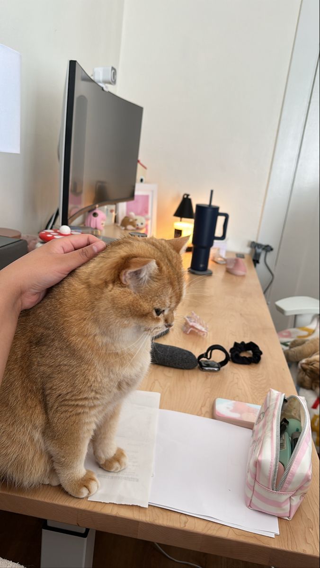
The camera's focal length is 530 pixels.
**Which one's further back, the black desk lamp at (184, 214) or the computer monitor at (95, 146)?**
black desk lamp

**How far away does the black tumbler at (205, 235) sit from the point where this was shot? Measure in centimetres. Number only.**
157.5

